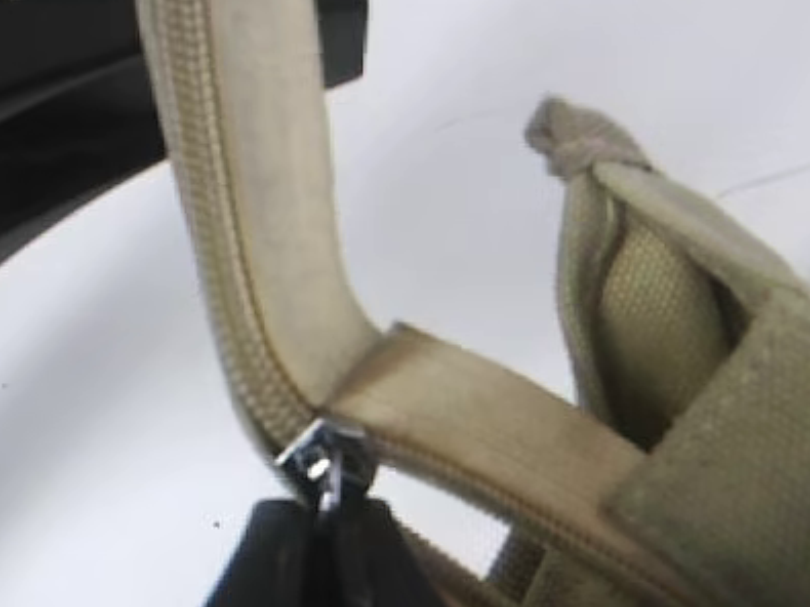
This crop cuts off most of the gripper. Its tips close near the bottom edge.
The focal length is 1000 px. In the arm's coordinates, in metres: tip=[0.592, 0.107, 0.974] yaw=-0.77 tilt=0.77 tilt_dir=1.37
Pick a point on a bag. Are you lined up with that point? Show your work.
Bag: pixel (733, 593)
Where the gripper would land if lowered straight down: (635, 582)
Offset right in the image ≈ 0.044 m
Offset up in the image ≈ -0.001 m
Image right, in the arm's axes = (cos(yaw), sin(yaw)) = (cos(-0.77), sin(-0.77)) = (0.718, -0.696)
Image up, in the arm's axes = (-sin(yaw), cos(yaw)) = (0.696, 0.718)
Move = offset right × image right + offset up × image up = 0.044 × (0.718, -0.696) + (-0.001) × (0.696, 0.718) = (0.031, -0.031) m
Target = tip + move = (0.592, 0.107) + (0.031, -0.031) = (0.623, 0.076) m
Length of the move = √(0.031² + (-0.031)²) = 0.044 m
Lined up (within 0.02 m)? 0.044 ≥ 0.02, so no
